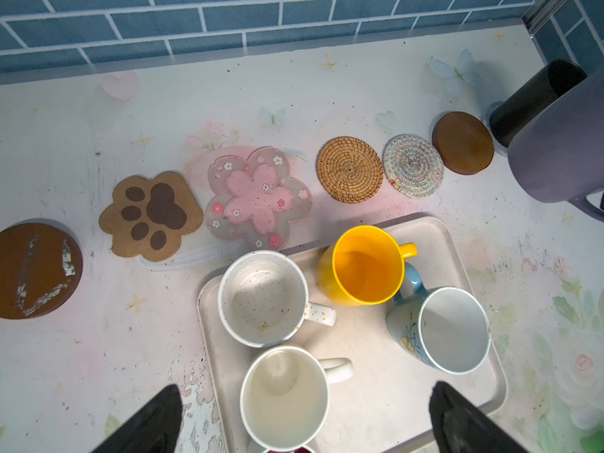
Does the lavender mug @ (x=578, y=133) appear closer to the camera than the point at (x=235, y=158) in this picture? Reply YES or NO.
YES
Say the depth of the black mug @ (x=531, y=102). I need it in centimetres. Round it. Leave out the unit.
39
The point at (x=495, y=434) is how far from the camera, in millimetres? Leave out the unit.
62
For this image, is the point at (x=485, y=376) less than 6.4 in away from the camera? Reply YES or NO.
NO
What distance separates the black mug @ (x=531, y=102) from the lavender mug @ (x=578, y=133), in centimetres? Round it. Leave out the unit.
25
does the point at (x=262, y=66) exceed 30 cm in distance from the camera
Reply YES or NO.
YES
